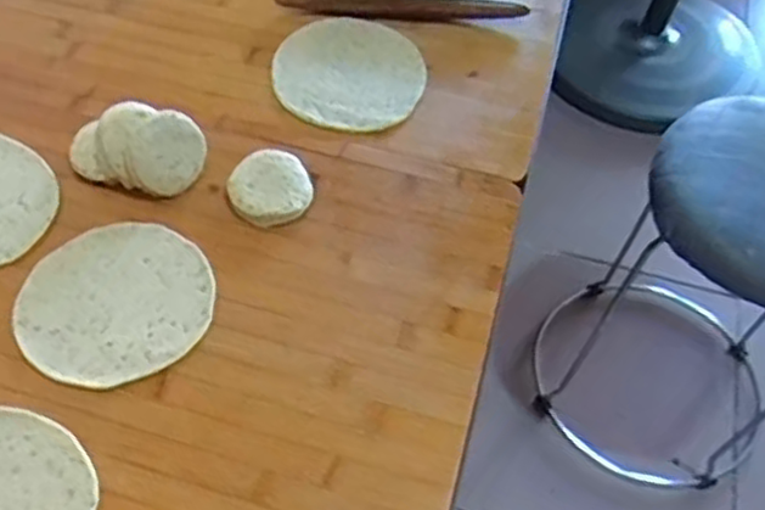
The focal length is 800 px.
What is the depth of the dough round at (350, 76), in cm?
68.8
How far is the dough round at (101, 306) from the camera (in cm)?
55.9
